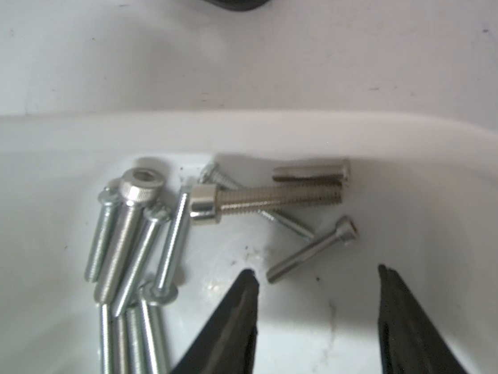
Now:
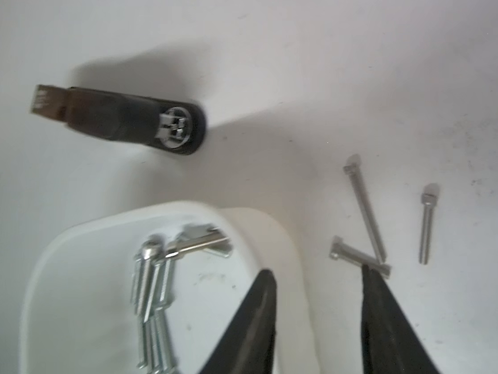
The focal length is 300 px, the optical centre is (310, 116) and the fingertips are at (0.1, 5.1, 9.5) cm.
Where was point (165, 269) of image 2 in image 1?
[170, 230]
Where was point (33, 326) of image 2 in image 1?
out of view
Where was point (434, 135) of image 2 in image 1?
out of view
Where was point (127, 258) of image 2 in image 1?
[83, 194]
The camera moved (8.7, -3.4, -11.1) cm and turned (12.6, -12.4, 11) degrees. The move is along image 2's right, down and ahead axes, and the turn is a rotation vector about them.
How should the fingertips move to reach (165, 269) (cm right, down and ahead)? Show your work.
Same point in image 1: (170, 230)
Lens distortion: small
Corrected for the turn = (170, 230) rotated by (-12.6, 12.4, -11) degrees = (262, 323)
Disparity in x = 262 - 165 = 97 px
Pixels from centre = 262 - 310 = -48 px
Depth = (focal length × move right - pixels from centre × move ahead) / disparity = (300 × 8.7 - (-48) × (-11.1)) / 97 = (2610 - 532.8) / 97 = 2077.2 / 97 = 21.4 cm
Right of the camera ≈ -10.4 cm
Down from the camera ≈ 10.2 cm
From the fingertips = (right, down, depth) - fingertips = (-10.4, 10.2, 21.4) - (0.1, 5.1, 9.5) = (-10.5, 5.1, 11.9) cm
Between the fingers? no
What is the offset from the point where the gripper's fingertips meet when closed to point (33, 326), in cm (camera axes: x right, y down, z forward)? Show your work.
Same point in image 1: out of view, so can't triangulate
Depth ≈ 17.4 cm
Right of the camera ≈ -16.1 cm
Down from the camera ≈ 11.4 cm
From the fingertips = (right, down, depth) - fingertips = (-16.1, 11.4, 17.4) - (0.1, 5.1, 9.5) = (-16.2, 6.3, 7.9) cm
Between the fingers? no
